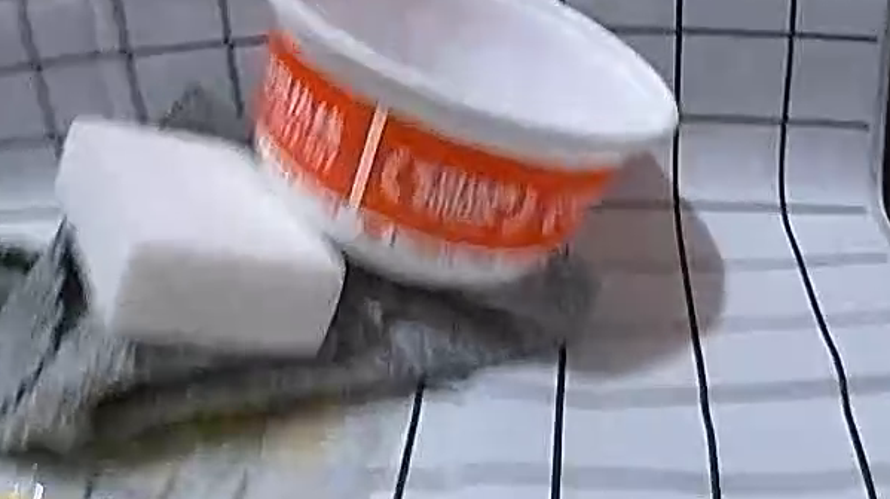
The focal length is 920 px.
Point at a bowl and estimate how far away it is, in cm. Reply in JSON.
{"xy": [442, 113], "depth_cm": 24.0}
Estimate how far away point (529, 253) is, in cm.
28.4
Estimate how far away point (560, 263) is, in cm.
30.6
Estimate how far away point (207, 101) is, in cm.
39.6
